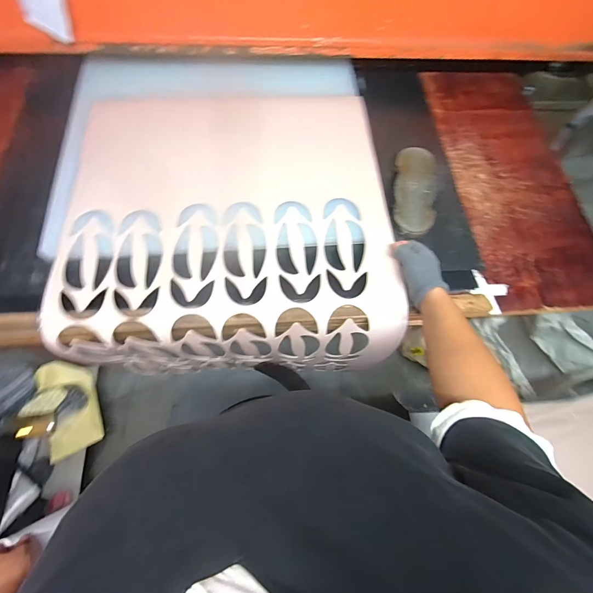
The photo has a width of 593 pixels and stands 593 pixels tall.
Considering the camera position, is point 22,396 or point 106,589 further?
point 22,396

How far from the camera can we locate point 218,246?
0.538 meters

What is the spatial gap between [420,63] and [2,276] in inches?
38.32

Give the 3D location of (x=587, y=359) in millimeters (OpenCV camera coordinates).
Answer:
(872, 190, 958)

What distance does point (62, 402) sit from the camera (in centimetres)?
113.1

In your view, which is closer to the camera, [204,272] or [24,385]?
[204,272]

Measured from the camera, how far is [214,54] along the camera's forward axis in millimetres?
659

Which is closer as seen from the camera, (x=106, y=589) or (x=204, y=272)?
(x=106, y=589)

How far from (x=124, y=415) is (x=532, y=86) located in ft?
5.810

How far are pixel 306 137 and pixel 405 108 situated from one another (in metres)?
0.328

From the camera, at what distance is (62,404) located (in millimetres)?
1128

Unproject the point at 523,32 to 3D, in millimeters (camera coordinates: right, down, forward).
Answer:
(523, -608, 734)

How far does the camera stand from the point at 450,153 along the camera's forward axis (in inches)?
27.63

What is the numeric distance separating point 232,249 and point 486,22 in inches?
30.97

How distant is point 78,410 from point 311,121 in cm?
120.3

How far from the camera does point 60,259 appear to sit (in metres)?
0.517

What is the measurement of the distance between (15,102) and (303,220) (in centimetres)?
69.4

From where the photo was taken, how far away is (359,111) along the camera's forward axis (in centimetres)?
68.2

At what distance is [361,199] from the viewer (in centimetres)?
60.7

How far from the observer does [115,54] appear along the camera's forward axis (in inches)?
25.65

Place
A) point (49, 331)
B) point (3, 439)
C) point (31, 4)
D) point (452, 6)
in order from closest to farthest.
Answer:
point (49, 331) < point (31, 4) < point (452, 6) < point (3, 439)

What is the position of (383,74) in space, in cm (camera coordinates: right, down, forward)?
(22.4, -56.9, 81.9)

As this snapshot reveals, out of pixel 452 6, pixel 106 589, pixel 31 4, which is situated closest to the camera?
pixel 106 589
